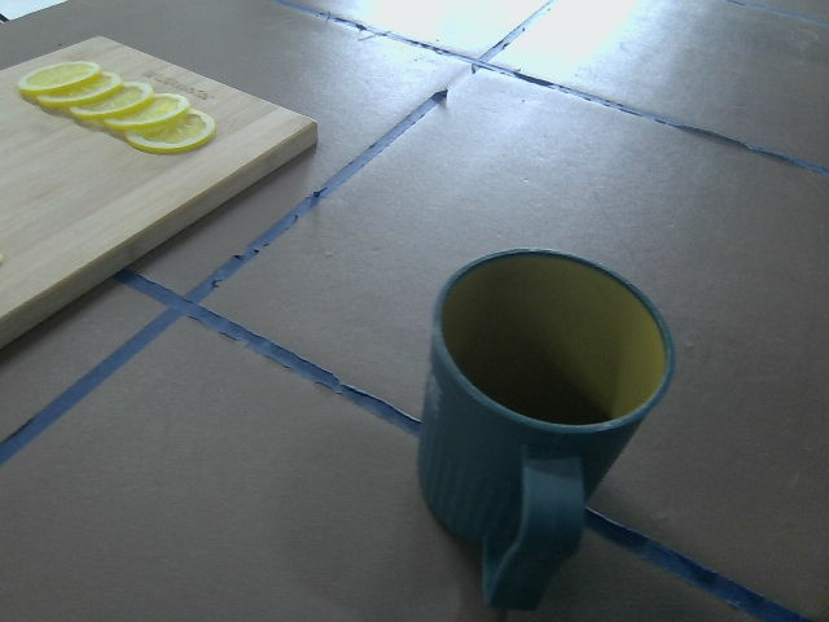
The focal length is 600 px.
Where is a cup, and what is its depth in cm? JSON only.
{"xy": [553, 353], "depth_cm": 25.4}
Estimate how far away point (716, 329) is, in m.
0.345
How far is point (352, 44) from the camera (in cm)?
58.4
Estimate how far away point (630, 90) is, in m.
0.564
